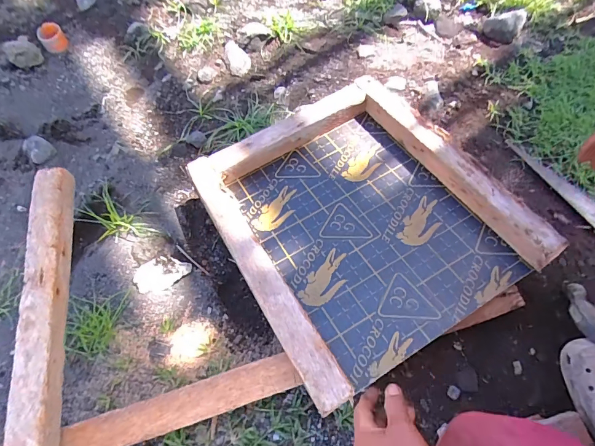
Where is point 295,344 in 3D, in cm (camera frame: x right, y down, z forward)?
(-0.2, 16.6, 50.8)

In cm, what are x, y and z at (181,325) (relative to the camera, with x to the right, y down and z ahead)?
(-19.9, 17.7, 64.3)

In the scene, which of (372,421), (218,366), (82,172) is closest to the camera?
(372,421)

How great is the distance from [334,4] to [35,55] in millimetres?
772

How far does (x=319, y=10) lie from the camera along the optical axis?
3.327 ft

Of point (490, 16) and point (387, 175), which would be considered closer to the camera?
point (387, 175)

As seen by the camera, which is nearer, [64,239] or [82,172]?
[64,239]

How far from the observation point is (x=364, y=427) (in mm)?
391

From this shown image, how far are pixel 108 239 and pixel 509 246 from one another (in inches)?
28.07

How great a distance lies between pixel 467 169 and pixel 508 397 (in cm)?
36.6

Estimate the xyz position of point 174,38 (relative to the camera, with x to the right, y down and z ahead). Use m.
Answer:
(-0.321, -0.484, 0.980)

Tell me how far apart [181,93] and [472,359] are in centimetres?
86.4

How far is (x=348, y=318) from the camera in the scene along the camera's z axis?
0.56 meters

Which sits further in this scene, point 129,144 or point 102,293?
point 129,144

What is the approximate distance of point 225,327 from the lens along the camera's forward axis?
64.9 centimetres

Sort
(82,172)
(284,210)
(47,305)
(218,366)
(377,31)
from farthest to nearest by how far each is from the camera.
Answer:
(377,31)
(82,172)
(284,210)
(218,366)
(47,305)

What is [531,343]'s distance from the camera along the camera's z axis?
59.0cm

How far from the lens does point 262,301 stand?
549 millimetres

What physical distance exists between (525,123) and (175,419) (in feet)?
2.81

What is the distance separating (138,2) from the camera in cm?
101.3

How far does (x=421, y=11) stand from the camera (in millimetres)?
952

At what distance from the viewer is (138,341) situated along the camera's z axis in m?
0.62

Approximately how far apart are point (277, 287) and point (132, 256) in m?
0.31
